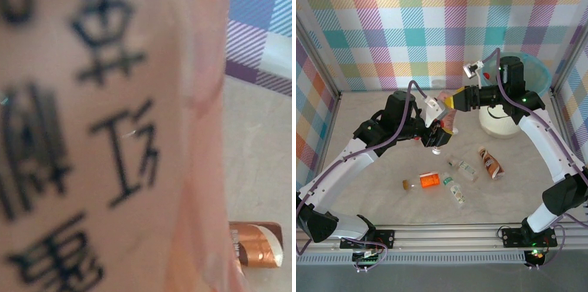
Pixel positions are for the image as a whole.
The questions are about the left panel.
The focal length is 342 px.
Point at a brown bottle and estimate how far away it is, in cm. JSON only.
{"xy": [257, 243], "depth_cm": 40.5}
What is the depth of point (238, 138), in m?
0.59
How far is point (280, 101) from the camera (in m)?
0.65
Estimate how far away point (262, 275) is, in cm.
44.4
